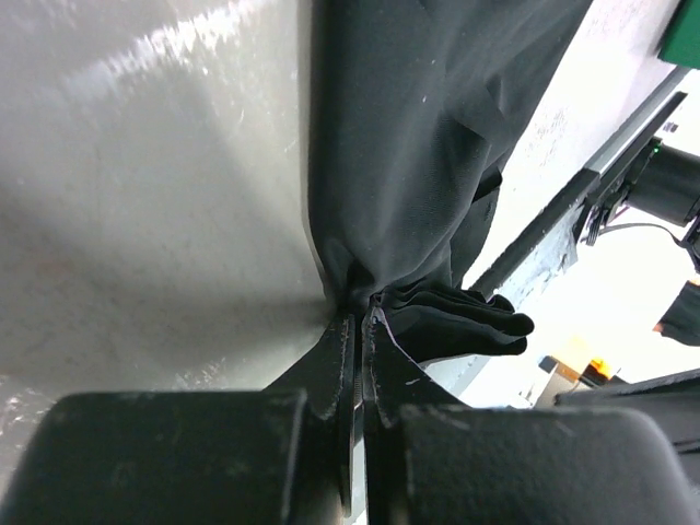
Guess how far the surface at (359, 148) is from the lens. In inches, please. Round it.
4 in.
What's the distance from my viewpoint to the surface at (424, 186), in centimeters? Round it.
I'd say 14 cm.
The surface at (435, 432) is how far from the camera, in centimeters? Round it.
Somewhere near 3 cm.
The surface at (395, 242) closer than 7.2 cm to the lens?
No.
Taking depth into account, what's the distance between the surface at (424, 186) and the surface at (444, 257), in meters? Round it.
Roughly 0.04 m in a straight line.
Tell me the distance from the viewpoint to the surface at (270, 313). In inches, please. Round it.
I'd say 5 in.
